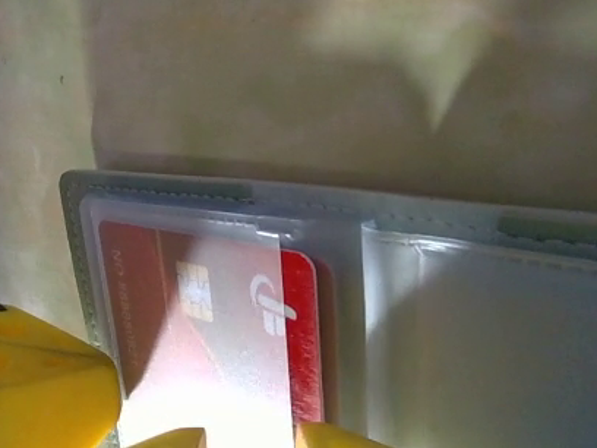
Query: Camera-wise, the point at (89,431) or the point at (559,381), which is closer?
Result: point at (559,381)
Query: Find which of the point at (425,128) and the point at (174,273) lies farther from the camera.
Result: point at (174,273)
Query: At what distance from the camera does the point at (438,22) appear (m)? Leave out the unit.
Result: 0.075
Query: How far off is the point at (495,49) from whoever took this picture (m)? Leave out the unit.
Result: 0.072
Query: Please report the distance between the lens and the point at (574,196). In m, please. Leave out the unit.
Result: 0.071
